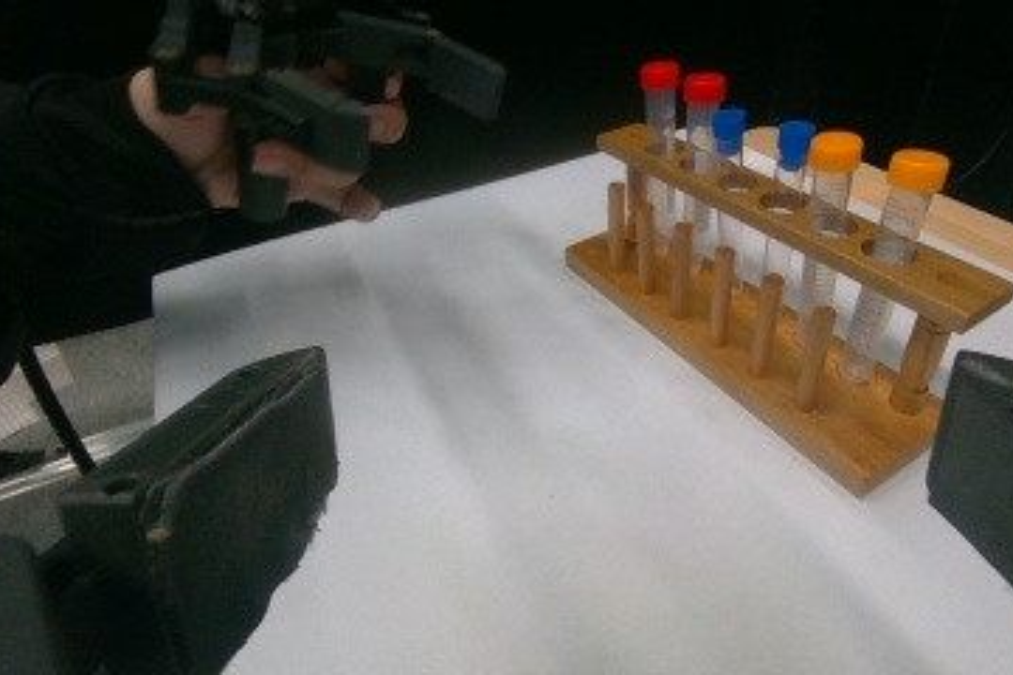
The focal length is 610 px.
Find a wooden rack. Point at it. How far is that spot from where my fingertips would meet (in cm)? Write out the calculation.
Where the fingertips would meet: pixel (615, 383), depth ≈ 11.2 cm
Wooden rack: pixel (859, 428), depth ≈ 27.9 cm
Forward = object depth - fingertip depth = 27.9 - 11.2 = 16.7 cm
Right of the fingertips ≈ 12.6 cm
Down from the fingertips ≈ 3.3 cm
Total distance = sqrt(forward^2 + right^2 + down^2) = sqrt(16.7^2 + 12.6^2 + 3.3^2) = 21.2 cm
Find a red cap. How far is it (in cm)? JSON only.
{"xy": [702, 82], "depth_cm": 31.3}
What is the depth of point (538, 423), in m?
0.316
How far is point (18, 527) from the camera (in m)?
1.097
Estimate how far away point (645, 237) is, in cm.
35.5
